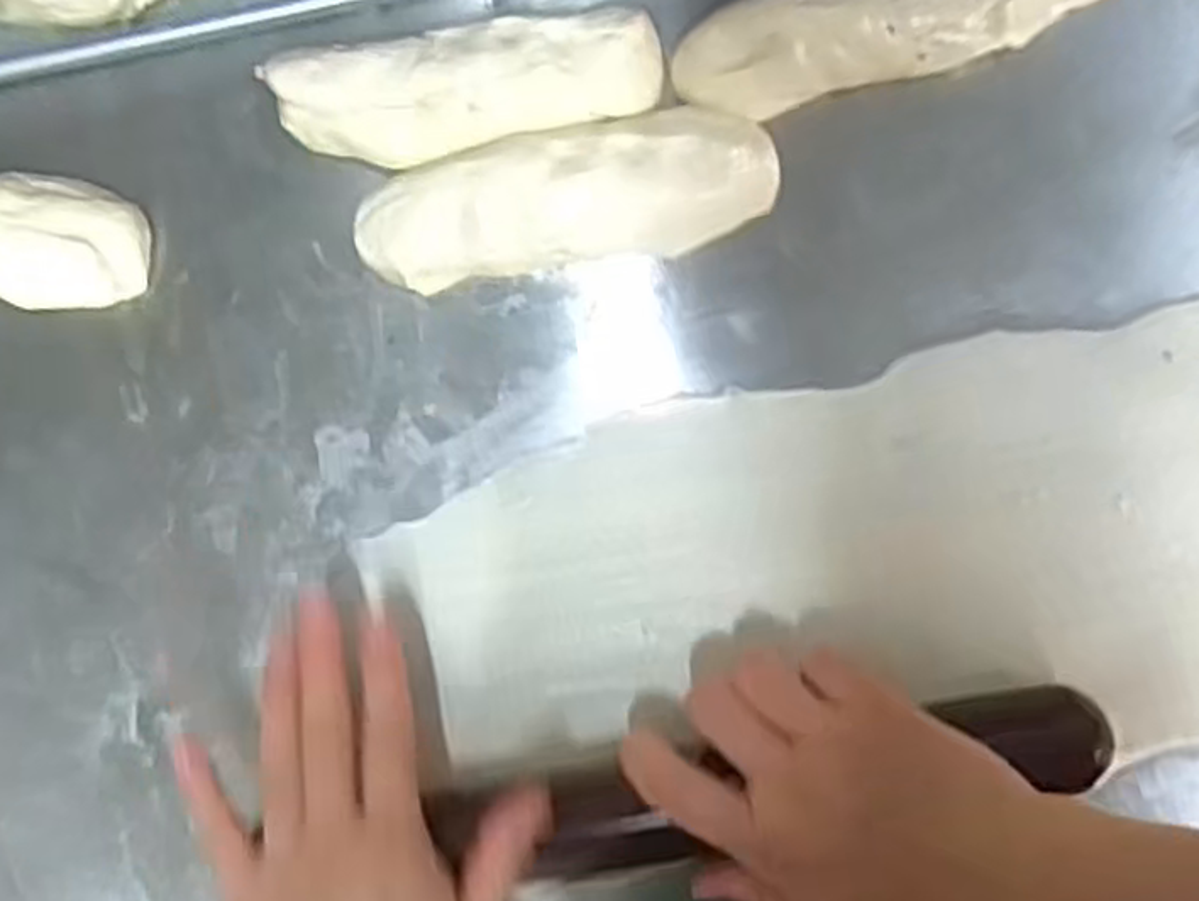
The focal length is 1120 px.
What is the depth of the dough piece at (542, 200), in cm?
44.3
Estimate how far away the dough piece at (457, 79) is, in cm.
45.3
